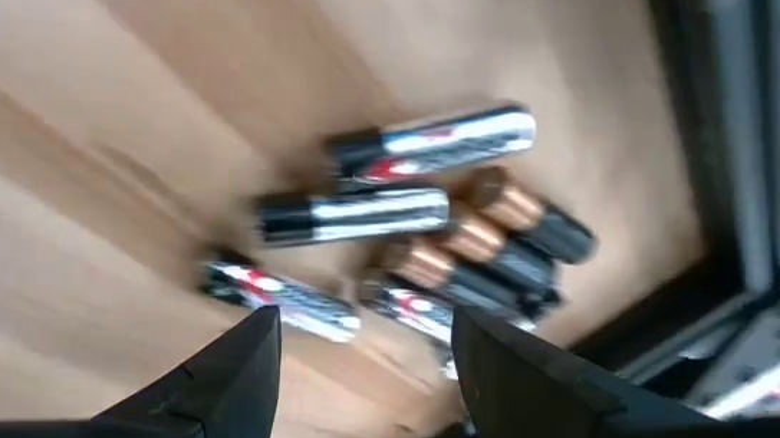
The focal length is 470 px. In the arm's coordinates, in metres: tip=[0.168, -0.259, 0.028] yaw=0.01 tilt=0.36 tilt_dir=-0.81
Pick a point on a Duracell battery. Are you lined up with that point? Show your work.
Duracell battery: at (545, 227)
Spot straight below the gripper: (337, 244)
Error right in the picture: about 0.060 m
Error up in the picture: about 0.002 m
Picture right, in the arm's axes = (cos(yaw), sin(yaw)) = (cos(0.01), sin(0.01)) = (1.000, 0.010)
Picture up, in the arm's axes = (-sin(yaw), cos(yaw)) = (-0.010, 1.000)
Move = error right * picture right + error up * picture up = 0.060 * (1.000, 0.010) + 0.002 * (-0.010, 1.000) = (0.060, 0.003) m
Target = tip + move = (0.168, -0.259) + (0.060, 0.003) = (0.228, -0.256) m
Distance to move = sqrt(0.060^2 + 0.003^2) = 0.060 m
Lined up (within 0.02 m)? 0.060 >= 0.02, so no
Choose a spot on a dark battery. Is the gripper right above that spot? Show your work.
Dark battery: at (392, 152)
Spot straight below the gripper: (337, 244)
Error right in the picture: about 0.010 m
Error up in the picture: about 0.032 m
Picture right, in the arm's axes = (cos(yaw), sin(yaw)) = (cos(0.01), sin(0.01)) = (1.000, 0.010)
Picture up, in the arm's axes = (-sin(yaw), cos(yaw)) = (-0.010, 1.000)
Move = error right * picture right + error up * picture up = 0.010 * (1.000, 0.010) + 0.032 * (-0.010, 1.000) = (0.010, 0.032) m
Target = tip + move = (0.168, -0.259) + (0.010, 0.032) = (0.178, -0.227) m
Distance to move = sqrt(0.010^2 + 0.032^2) = 0.034 m
Lined up (within 0.02 m)? 0.034 >= 0.02, so no
